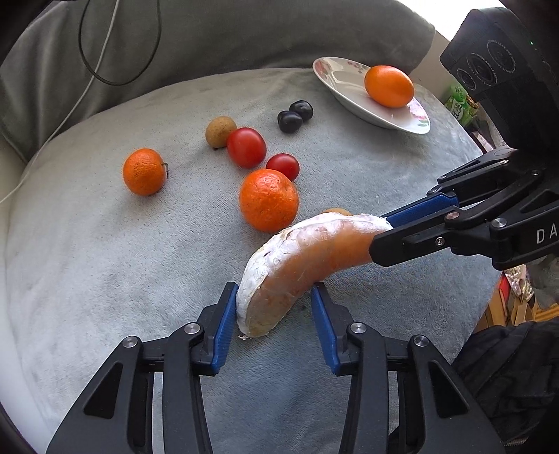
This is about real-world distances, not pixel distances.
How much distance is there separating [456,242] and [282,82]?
0.25 meters

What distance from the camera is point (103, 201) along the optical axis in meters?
0.14

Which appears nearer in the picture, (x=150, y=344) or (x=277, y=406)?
(x=150, y=344)

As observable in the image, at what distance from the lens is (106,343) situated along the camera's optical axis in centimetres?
9.8

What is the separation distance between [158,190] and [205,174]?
40 millimetres

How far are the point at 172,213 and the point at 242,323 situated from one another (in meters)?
0.09

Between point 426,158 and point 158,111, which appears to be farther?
point 426,158

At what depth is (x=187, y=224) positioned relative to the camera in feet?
0.47

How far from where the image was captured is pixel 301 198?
165mm

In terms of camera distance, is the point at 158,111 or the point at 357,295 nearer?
the point at 357,295

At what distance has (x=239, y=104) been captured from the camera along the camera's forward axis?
0.20m

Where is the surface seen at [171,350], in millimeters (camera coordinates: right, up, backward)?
(-38, -43, -63)

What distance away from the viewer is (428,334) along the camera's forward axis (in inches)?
5.10

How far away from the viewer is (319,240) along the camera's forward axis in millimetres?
104

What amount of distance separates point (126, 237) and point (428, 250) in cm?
19.1

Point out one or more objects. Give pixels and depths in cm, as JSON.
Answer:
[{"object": "orange", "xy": [389, 86], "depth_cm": 20.4}, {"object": "flowered plate", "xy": [335, 75], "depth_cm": 24.1}, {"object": "grey cushion", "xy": [105, 279], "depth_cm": 11.6}, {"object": "big tangerine", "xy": [268, 200], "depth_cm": 12.3}]

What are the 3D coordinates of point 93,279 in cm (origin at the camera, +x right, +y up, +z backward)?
(-13.5, -3.5, -11.4)

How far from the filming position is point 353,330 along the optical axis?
0.249 ft
